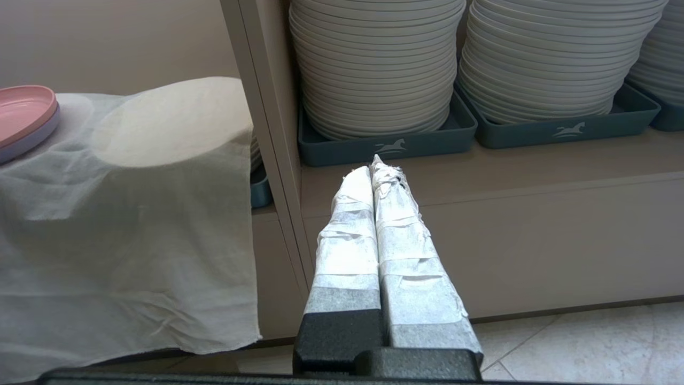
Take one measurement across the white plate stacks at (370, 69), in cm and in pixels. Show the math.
Physical span ≈ 22.3 cm
Opposite edges: (300, 69), (456, 69)
Span in pixels = 456 - 300 = 156 px
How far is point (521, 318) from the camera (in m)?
0.723
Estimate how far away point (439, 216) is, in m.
0.472
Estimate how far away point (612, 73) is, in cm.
46.1
